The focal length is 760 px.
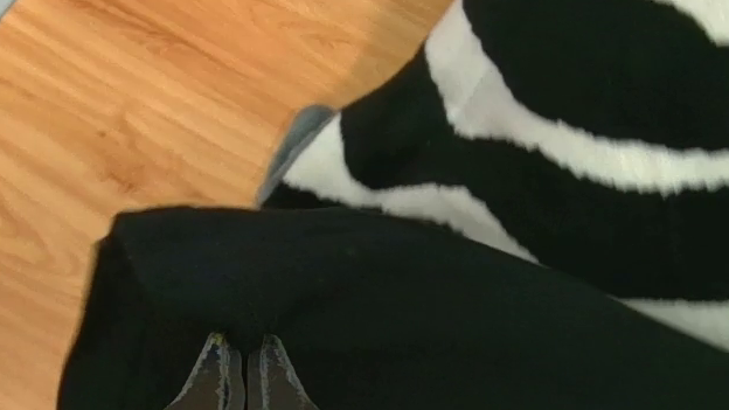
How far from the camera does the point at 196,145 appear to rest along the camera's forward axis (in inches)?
15.99

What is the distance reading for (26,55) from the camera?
1.309 ft

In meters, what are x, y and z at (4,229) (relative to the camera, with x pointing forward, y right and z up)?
(0.365, -0.184, -0.012)

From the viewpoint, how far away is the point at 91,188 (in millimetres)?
384

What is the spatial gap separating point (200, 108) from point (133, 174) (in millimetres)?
53

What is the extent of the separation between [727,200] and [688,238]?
19mm

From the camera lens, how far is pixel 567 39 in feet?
1.03

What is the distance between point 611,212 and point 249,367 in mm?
216

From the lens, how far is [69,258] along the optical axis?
369 millimetres

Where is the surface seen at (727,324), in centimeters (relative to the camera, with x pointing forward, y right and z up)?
(30.9, 13.6, -4.6)

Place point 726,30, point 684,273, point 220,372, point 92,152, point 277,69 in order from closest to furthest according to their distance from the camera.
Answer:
1. point 220,372
2. point 726,30
3. point 684,273
4. point 92,152
5. point 277,69

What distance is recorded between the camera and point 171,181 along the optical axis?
1.299ft

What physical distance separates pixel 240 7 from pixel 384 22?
0.09m

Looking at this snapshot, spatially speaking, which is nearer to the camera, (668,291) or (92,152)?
(668,291)

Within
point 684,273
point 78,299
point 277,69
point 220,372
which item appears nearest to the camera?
point 220,372

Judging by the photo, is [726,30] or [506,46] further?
[506,46]

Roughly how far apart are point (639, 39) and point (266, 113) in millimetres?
200

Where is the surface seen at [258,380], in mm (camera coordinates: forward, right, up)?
(114, -16, -27)

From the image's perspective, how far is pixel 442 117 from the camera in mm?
364

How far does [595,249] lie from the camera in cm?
31.4

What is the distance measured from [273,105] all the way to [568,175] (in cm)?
17.9

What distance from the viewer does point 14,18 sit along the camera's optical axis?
0.41 metres

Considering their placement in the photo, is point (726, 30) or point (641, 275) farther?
point (641, 275)
